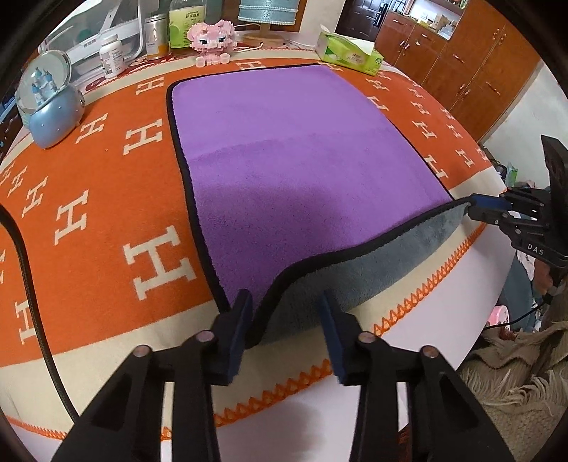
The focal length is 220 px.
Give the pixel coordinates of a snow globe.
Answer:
[50,103]

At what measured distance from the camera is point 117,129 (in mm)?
182

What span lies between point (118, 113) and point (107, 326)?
265 millimetres

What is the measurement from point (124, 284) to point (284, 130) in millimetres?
202

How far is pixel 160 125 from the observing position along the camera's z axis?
19.1 cm

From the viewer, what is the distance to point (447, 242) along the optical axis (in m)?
0.19

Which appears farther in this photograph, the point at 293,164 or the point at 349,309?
the point at 293,164

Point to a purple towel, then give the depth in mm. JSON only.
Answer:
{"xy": [302, 160], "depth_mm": 191}

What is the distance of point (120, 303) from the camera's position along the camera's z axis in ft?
0.39

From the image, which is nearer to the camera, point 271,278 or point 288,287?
point 288,287

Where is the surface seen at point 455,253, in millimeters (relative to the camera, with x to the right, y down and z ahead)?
(196, 14, 190)

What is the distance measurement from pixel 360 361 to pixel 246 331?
57mm

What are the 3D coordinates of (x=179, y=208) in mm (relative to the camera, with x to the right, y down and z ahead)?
(-80, -25, 155)

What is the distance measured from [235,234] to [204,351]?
0.09 meters

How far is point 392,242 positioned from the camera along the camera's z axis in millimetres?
155

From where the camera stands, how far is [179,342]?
0.12 metres

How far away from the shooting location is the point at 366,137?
230mm

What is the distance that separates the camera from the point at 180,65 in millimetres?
265

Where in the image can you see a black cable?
(21, 249)

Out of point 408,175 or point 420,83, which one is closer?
point 408,175

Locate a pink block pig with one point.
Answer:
(209, 39)
